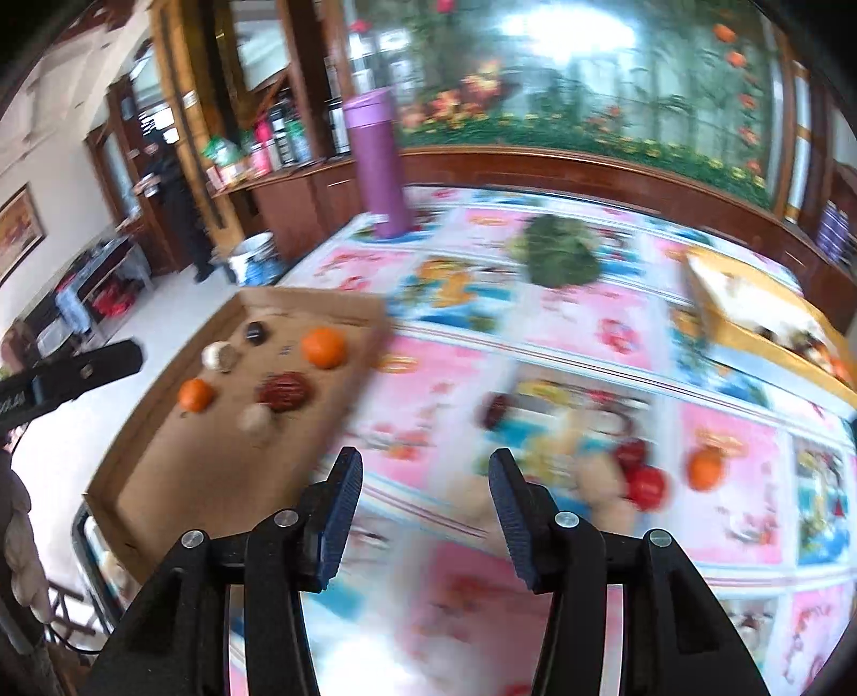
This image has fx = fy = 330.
Q1. To pick up the orange seen at (322, 346), how wide is it across?
a) 9.6 centimetres
b) 15.4 centimetres
c) 3.7 centimetres
d) 6.0 centimetres
A1. c)

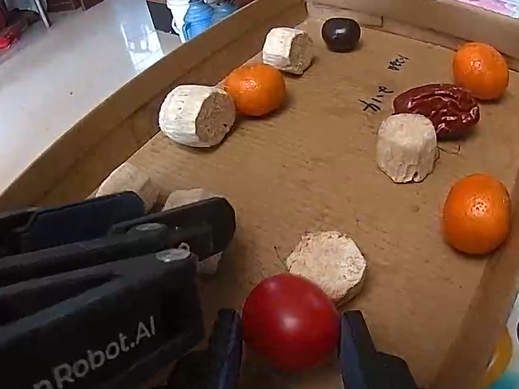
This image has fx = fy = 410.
Q2. To pick up the red fruit seen at (290, 318), how wide is it across?
a) 0.3 centimetres
b) 1.4 centimetres
c) 0.7 centimetres
d) 3.0 centimetres
A2. d)

